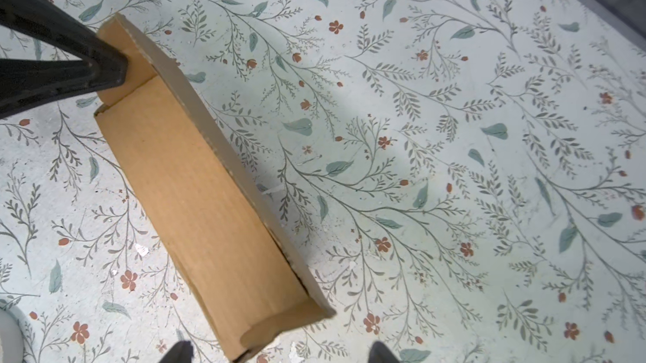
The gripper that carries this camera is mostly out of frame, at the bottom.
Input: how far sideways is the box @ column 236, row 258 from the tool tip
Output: left 2.6cm
